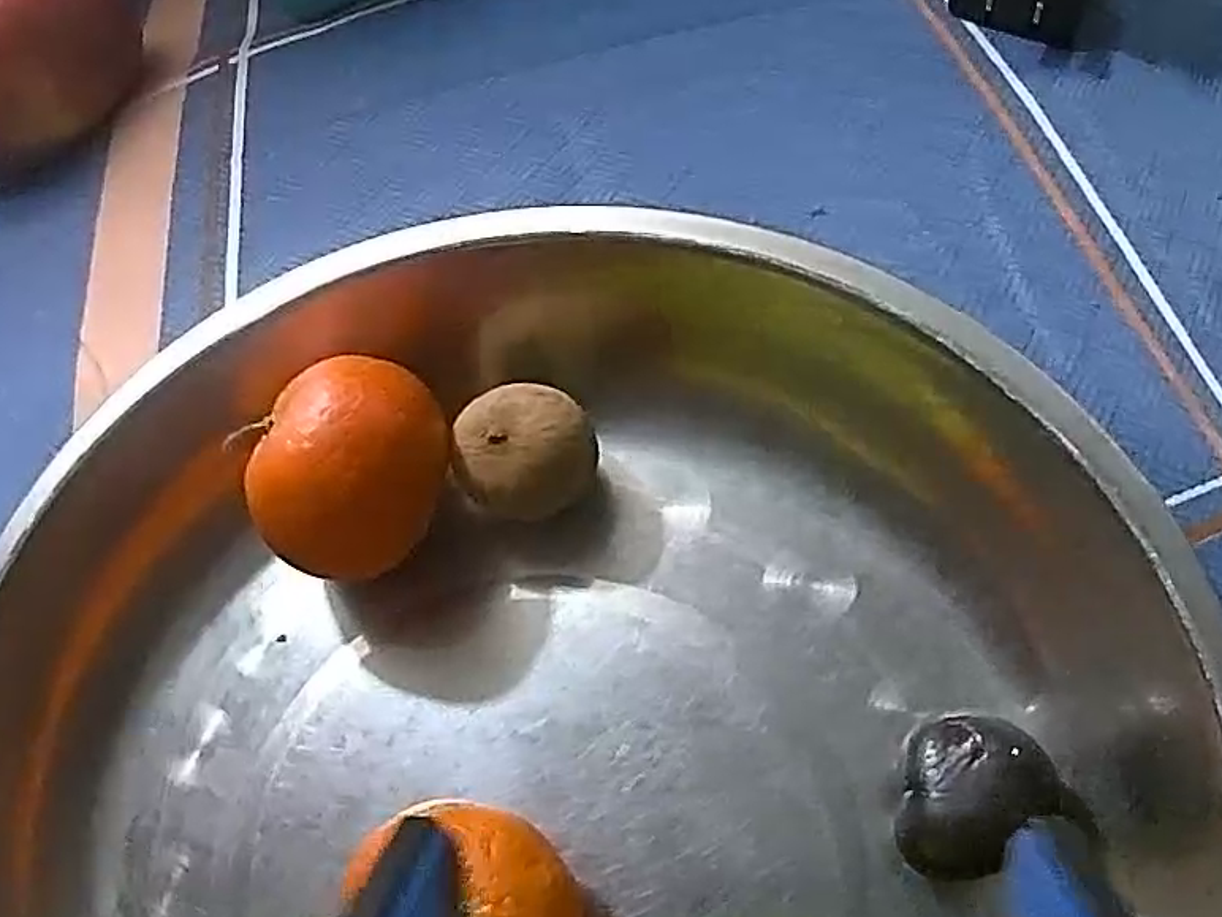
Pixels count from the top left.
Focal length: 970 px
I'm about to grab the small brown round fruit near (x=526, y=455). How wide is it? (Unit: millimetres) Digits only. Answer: 25
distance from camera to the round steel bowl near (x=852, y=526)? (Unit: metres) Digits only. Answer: 0.174
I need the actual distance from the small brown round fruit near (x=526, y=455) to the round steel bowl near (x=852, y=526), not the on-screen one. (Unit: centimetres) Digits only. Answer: 5.9
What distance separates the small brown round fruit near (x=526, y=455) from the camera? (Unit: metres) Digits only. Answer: 0.162
